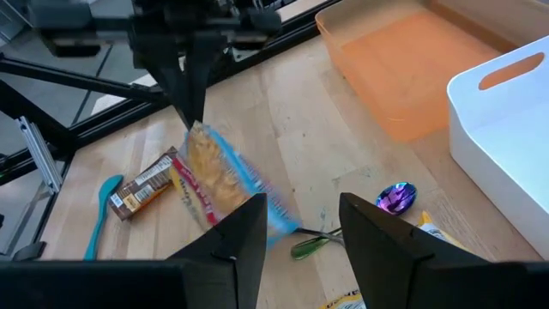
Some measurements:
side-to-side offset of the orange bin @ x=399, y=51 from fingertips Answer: 17.1 centimetres right
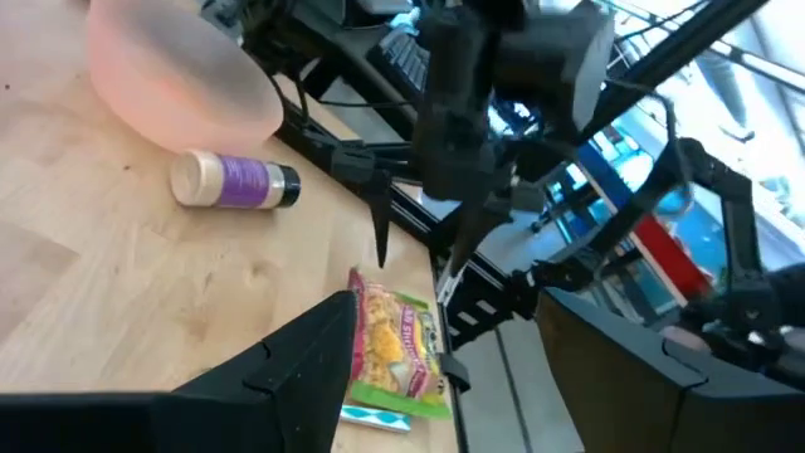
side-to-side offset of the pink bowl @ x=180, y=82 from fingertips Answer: 24.6 centimetres left
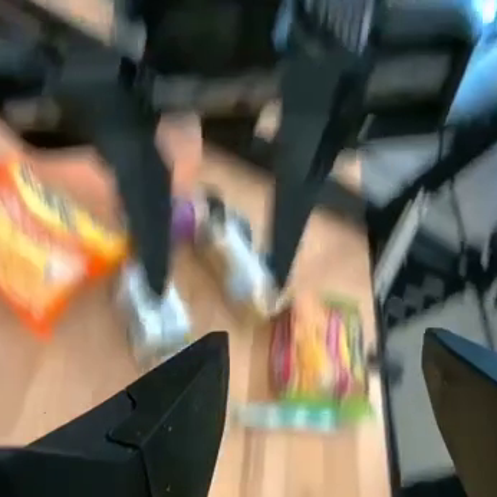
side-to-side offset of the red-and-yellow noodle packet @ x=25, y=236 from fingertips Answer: 20.9 centimetres left
